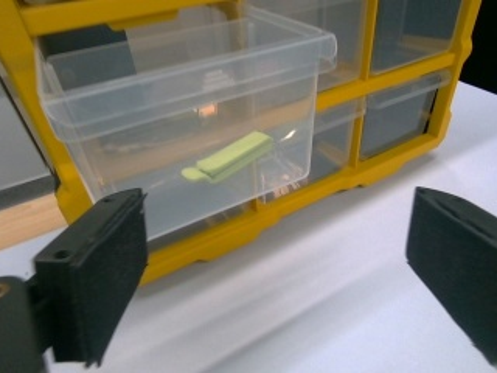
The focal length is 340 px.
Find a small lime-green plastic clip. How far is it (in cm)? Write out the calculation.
Location: (216, 167)
Endpoints: (191, 181), (270, 138)
Span in the image = sqrt((270 - 191)^2 + (181 - 138)^2) = 90 px
Actual span ≈ 4.4 cm
Depth = focal length * actual span / span in the image = 340 * 4.4 / 90 = 16.6 cm
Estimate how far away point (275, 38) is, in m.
0.18
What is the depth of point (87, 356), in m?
0.07
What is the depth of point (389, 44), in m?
0.30
